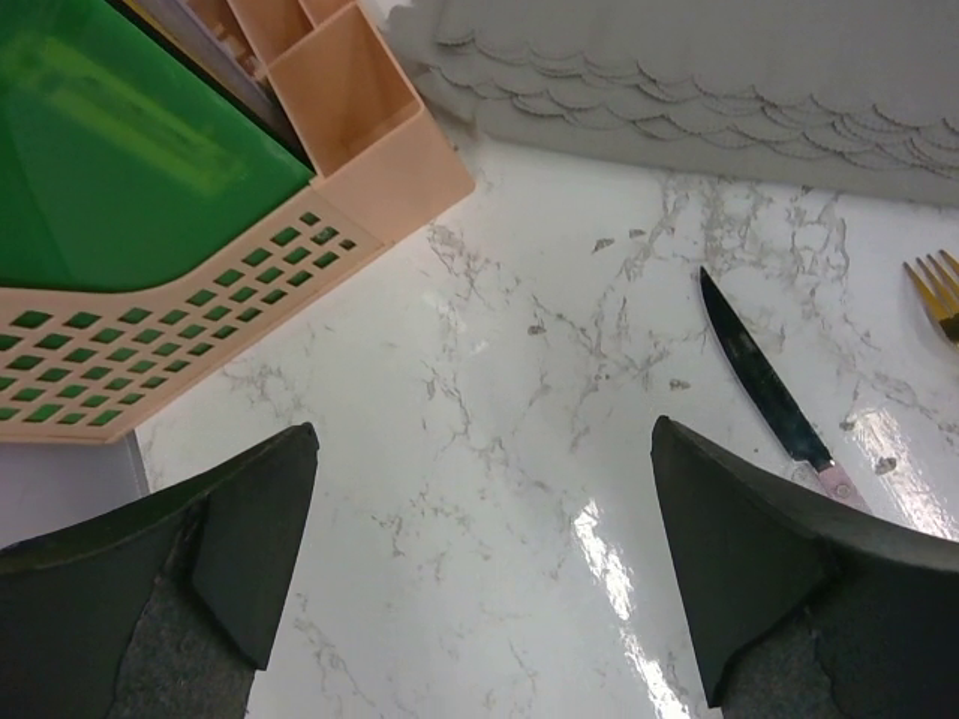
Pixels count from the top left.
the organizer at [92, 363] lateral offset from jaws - left 22.4 cm
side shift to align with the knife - right 14.0 cm
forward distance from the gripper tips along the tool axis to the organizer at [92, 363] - 13.0 cm
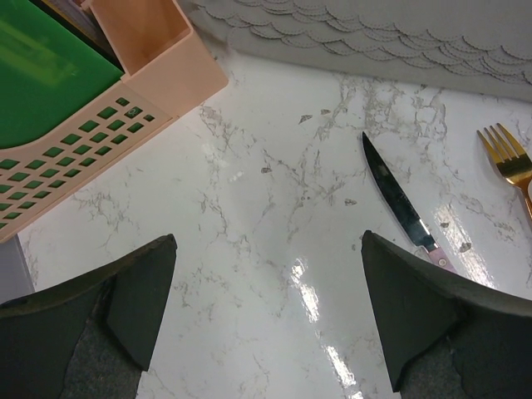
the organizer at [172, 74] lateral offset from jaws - left 8.1 cm
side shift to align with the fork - right 20.2 cm
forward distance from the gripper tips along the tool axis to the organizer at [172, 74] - 17.8 cm
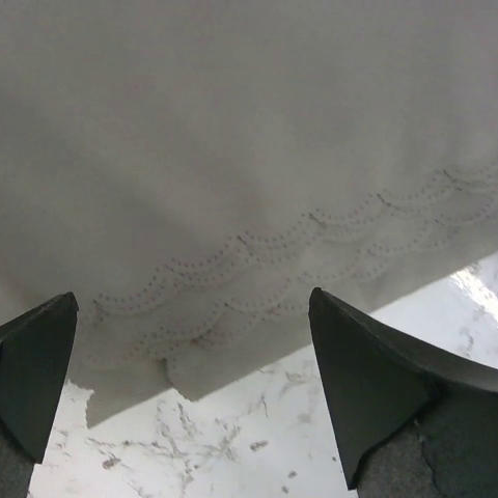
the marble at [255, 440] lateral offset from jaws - right 3.7 cm
